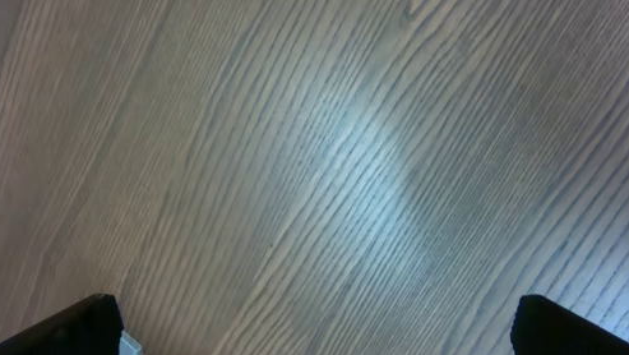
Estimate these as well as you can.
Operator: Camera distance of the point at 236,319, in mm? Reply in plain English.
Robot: In camera coordinates, the point at 236,319 has a depth of 392 mm.
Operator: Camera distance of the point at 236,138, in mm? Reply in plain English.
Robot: In camera coordinates, the point at 236,138 has a depth of 376 mm.
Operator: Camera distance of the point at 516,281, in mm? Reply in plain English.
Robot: In camera coordinates, the point at 516,281 has a depth of 320 mm.
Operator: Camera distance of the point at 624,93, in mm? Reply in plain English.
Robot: In camera coordinates, the point at 624,93 has a depth of 289 mm.
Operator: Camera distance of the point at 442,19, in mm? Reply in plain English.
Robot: In camera coordinates, the point at 442,19 has a depth of 318 mm.
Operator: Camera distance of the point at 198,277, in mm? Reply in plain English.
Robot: In camera coordinates, the point at 198,277 has a depth of 400 mm.
